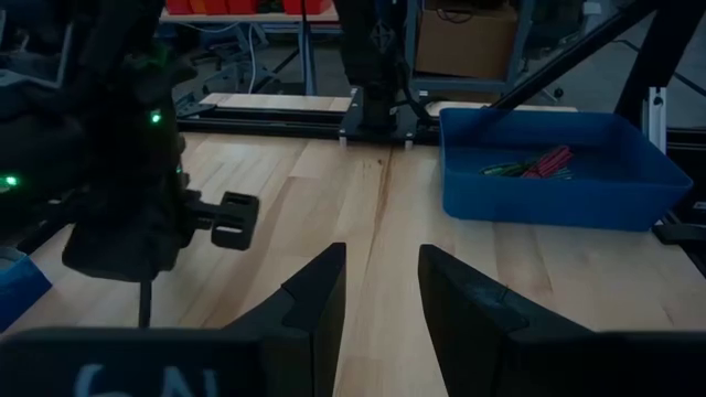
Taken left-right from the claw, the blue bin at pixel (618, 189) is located 27 centimetres to the right.
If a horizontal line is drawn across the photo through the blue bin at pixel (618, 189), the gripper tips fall below it.
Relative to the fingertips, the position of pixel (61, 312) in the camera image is lower.
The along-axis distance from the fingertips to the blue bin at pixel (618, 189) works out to 26 centimetres.
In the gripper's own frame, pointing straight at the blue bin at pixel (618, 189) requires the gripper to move down.
